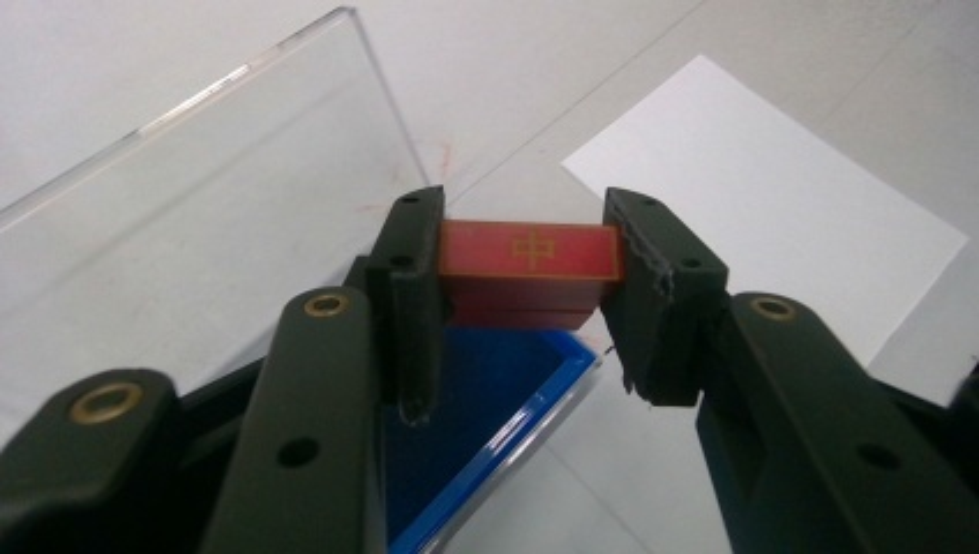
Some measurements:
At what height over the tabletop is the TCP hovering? 3.7 in.
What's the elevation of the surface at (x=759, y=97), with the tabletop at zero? 0.0 in.
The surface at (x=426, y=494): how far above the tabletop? 0.6 in.
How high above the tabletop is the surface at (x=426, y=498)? 0.6 in.
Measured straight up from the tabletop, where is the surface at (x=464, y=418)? 0.6 in.
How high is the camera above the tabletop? 7.6 in.
